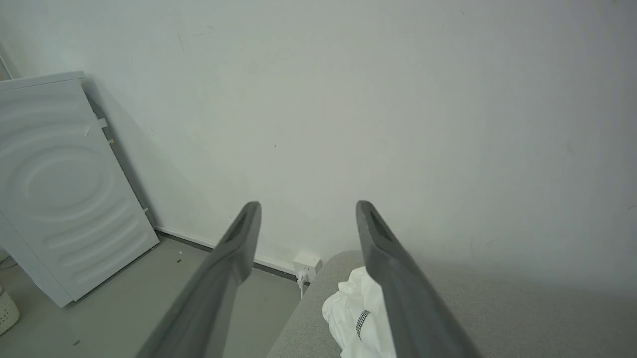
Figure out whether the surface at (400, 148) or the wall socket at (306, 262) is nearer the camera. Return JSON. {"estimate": "surface at (400, 148)"}
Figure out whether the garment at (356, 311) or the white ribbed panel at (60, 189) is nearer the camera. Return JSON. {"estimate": "garment"}
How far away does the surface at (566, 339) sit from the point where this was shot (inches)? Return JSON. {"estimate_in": 12.8}
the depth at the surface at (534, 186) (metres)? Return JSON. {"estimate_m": 0.453}
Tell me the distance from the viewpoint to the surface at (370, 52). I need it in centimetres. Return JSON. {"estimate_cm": 47.4}
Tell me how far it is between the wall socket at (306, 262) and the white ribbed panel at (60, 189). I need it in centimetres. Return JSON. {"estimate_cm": 96.2}
